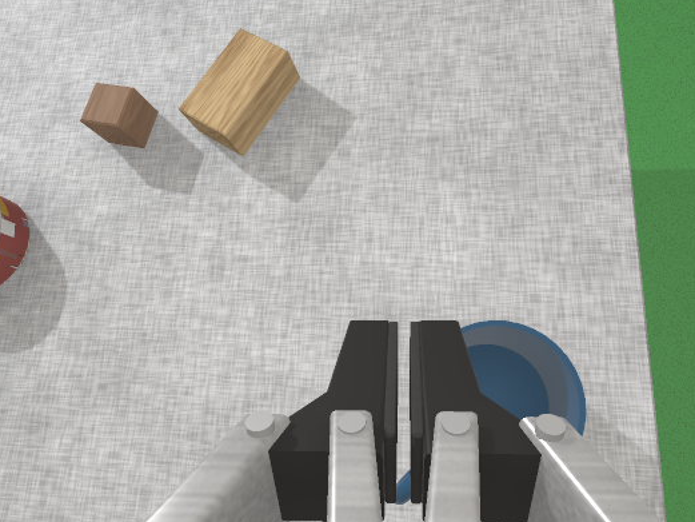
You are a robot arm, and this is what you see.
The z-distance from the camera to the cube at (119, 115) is 393 mm.
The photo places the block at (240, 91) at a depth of 377 mm.
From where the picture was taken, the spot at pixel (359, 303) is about 342 mm away.
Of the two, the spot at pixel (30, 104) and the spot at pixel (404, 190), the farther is the spot at pixel (30, 104).
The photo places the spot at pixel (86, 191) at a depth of 423 mm.
